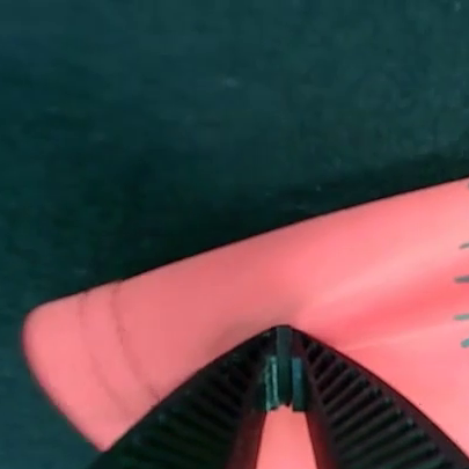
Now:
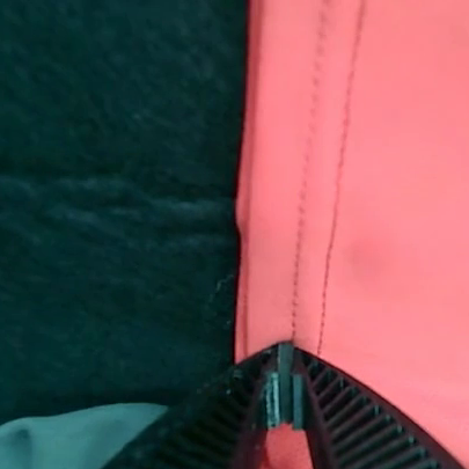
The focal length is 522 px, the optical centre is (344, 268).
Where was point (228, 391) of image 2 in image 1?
on the gripper
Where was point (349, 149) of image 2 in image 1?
hidden
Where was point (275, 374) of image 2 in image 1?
on the gripper
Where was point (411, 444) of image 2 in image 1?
on the gripper
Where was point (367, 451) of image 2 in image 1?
on the gripper
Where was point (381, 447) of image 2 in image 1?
on the gripper
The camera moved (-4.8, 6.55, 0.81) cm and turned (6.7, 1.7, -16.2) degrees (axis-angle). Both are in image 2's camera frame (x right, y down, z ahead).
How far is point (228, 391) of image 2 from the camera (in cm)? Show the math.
In image 1: it moves with the camera, so can't triangulate
Depth by eye ≈ 10.8 cm
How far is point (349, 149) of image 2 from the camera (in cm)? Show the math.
In image 1: hidden, so can't triangulate
Depth by eye ≈ 13.0 cm
